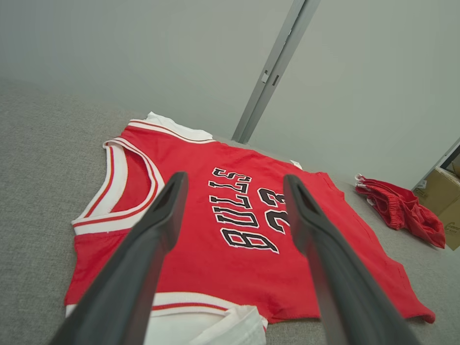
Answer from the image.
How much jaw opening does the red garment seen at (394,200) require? About 3.0 inches across.
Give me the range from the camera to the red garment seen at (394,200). The camera is 17.1 inches from the red garment seen at (394,200).
